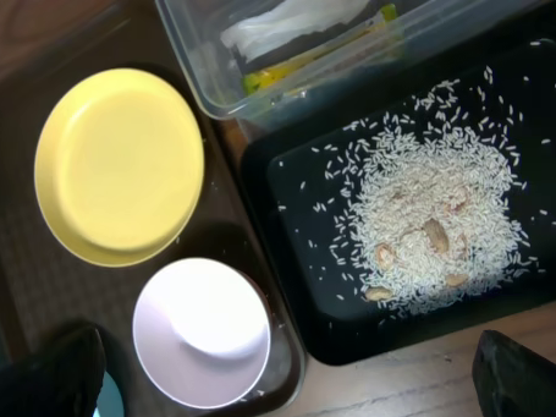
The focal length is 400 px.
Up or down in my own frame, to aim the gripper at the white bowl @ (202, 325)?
down
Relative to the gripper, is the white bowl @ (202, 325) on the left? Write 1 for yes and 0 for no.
1
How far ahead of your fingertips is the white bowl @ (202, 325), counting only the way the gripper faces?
21.5 cm
